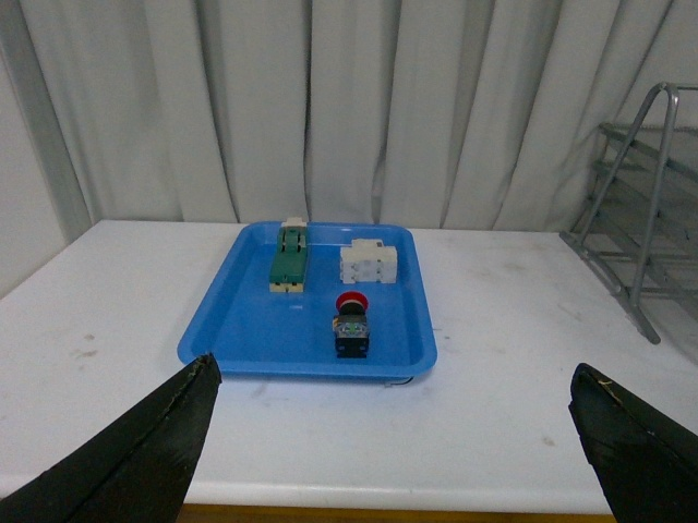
how far left-right is the tray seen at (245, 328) relative to the hand
Answer in inches.

Probably 5.0 inches to the left.

What side-to-side motion aligns the claw with the button in inches?

That's 0.2 inches to the left.

If the hand keeps moving straight where it points, how far until the fingertips are level with the tray in inches?

That'd be 12.9 inches.

Along the approach direction, how far is the button past the fingertips in inches?

Still 11.8 inches.

